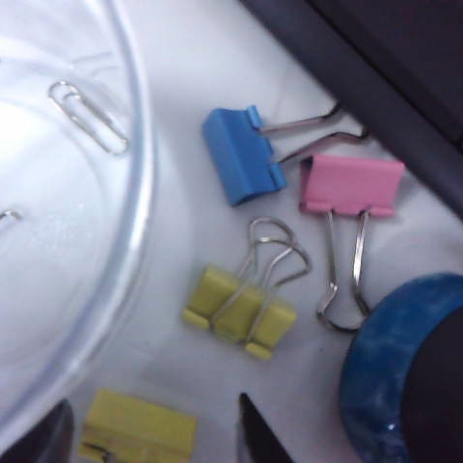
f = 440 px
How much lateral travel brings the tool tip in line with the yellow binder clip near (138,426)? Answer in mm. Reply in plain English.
Measured left/right from the fingertips, the yellow binder clip near (138,426) sits 5 millimetres to the left.
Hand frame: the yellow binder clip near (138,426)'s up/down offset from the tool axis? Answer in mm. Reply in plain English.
In the gripper's frame, the yellow binder clip near (138,426) sits relative to its pointing line, up or down, at 12 millimetres down.
